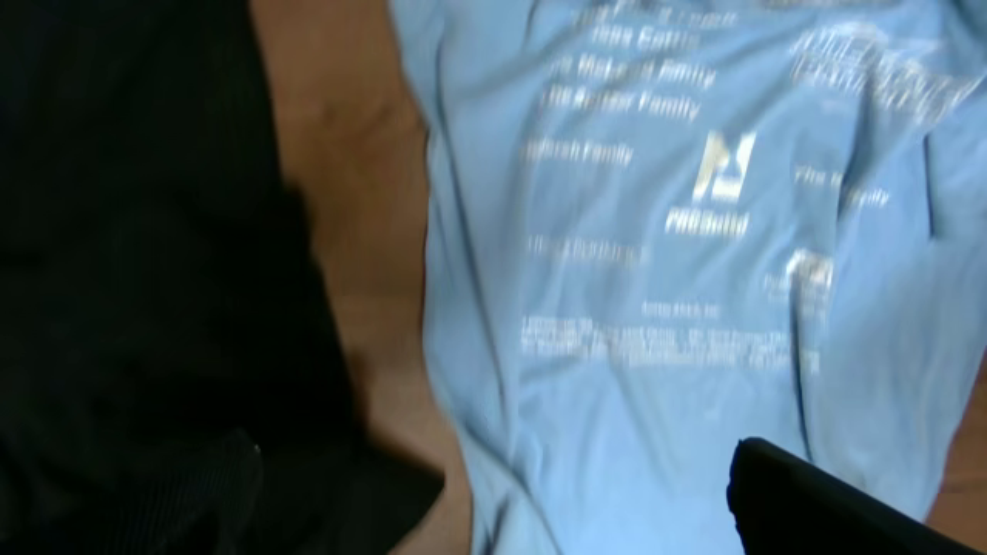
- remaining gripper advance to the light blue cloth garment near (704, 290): 231 mm
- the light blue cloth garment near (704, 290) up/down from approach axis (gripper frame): 85 mm down
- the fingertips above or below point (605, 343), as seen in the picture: below
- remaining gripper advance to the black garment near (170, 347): 185 mm
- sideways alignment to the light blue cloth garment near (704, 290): 142 mm right
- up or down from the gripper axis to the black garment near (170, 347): down
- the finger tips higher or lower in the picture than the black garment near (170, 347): lower
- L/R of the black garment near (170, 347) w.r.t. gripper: left
